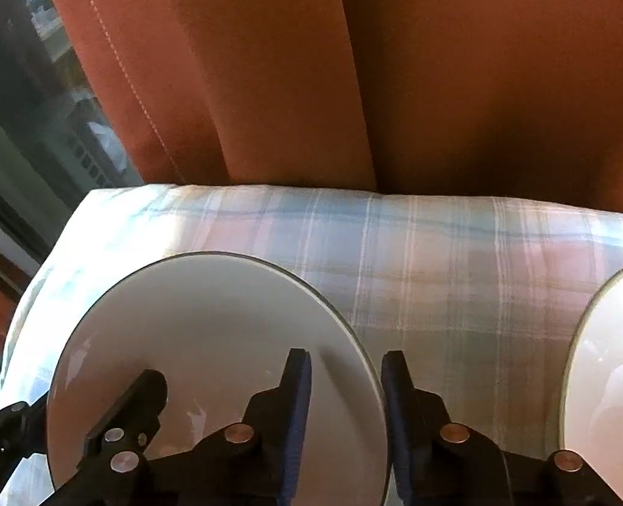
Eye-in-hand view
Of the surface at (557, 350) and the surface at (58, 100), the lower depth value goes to the surface at (557, 350).
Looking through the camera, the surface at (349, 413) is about 0.103 m away.
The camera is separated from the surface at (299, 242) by 0.216 m.
